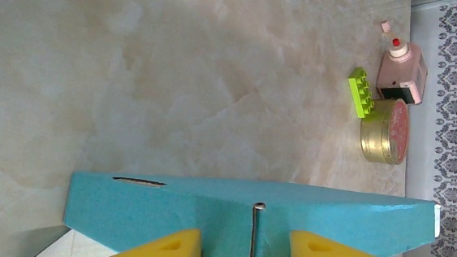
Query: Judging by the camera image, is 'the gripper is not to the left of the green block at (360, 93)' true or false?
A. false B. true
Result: A
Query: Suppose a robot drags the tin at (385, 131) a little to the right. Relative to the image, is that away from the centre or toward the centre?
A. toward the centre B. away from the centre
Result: B
